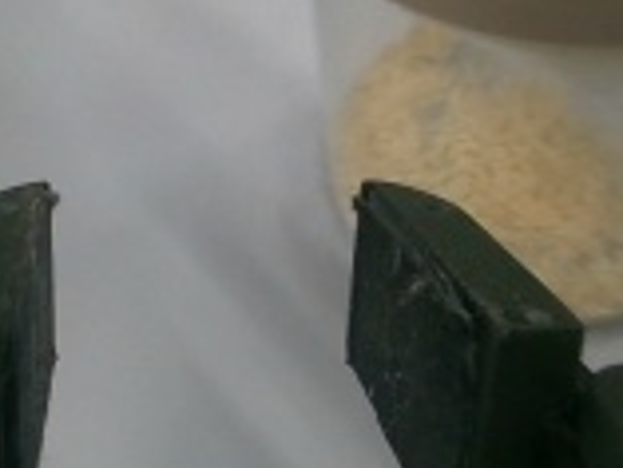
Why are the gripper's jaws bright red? They aren't red; they're dark, nearly black.
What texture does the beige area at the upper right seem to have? It looks grainy and speckled, like lots of small pale bits.
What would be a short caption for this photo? Open gripper above a pale surface
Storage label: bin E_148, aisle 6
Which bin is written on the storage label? E_148
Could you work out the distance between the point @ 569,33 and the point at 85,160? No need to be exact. 129 mm
